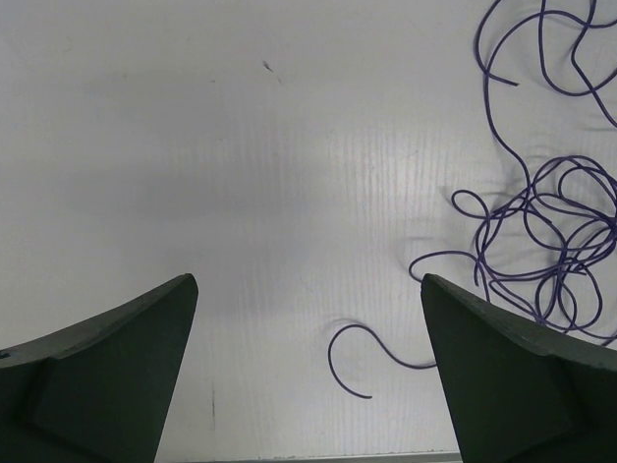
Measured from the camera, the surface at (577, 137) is 0.244 m away.
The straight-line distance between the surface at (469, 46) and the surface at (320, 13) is 0.092 m.
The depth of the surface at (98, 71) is 0.227 m.
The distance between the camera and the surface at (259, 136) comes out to 0.237 m.
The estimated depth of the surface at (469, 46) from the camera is 0.232 m.
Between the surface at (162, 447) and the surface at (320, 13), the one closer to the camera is the surface at (320, 13).
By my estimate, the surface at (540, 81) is 0.237 m from the camera.
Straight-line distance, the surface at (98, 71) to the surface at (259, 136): 0.102 m.
